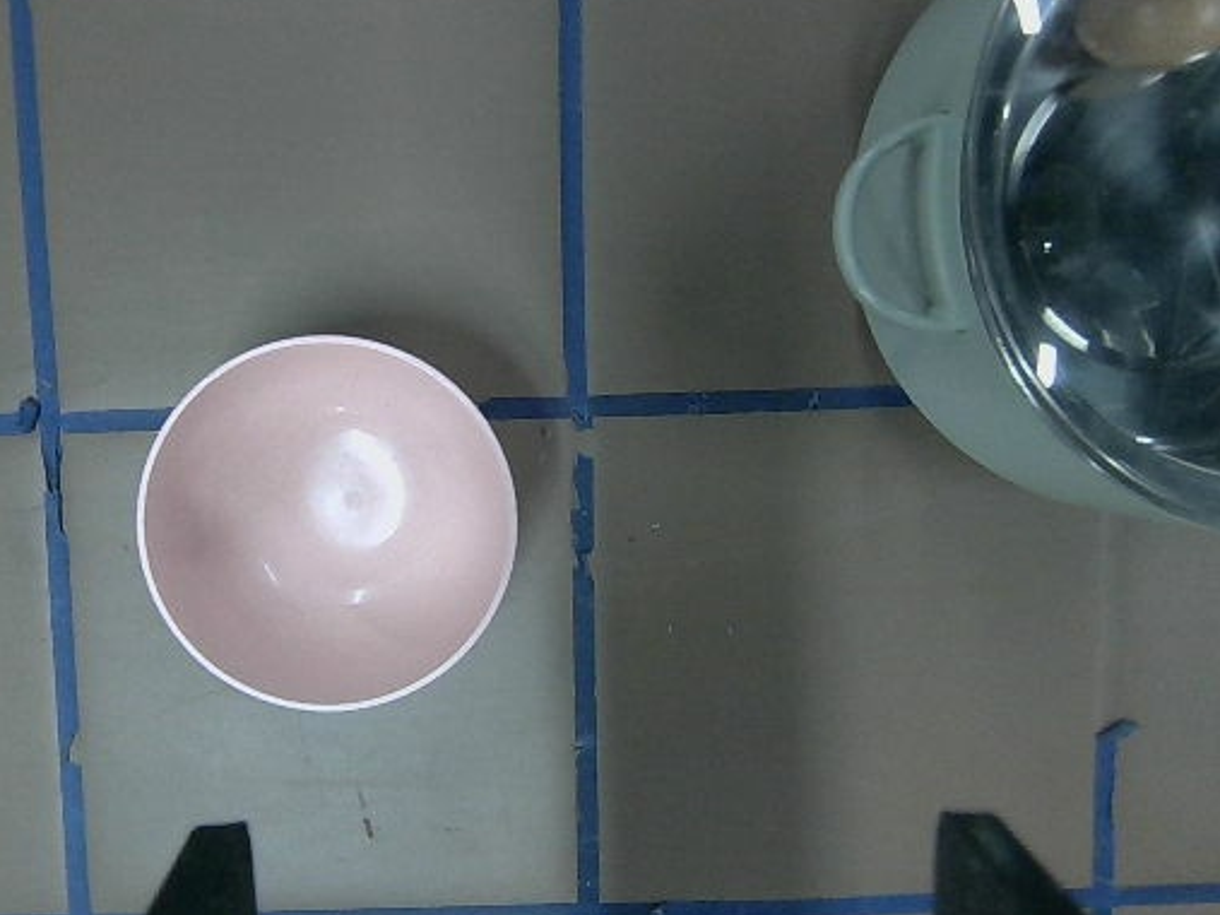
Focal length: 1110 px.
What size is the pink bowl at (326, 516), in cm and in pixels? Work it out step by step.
True span ≈ 15.0 cm
Opposite edges: (138, 522), (516, 522)
Span in pixels = 516 − 138 = 378 px
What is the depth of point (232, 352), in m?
0.500
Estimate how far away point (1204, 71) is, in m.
0.444
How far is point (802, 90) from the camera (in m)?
0.486
